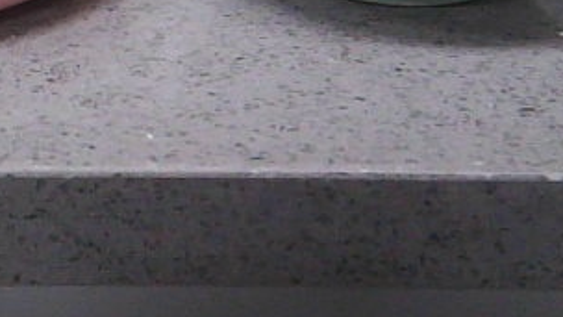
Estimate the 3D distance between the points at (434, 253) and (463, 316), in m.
0.049
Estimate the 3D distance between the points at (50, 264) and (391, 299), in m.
0.112
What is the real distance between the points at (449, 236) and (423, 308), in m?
0.048
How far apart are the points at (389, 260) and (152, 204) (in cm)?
7.0
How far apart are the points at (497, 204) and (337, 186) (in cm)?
4.5
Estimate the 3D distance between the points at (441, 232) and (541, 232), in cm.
2.8
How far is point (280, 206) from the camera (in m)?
0.254
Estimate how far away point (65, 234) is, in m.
0.259
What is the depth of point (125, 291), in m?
0.292
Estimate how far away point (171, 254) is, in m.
0.261
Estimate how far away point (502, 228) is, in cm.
25.7
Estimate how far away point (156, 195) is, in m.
0.253
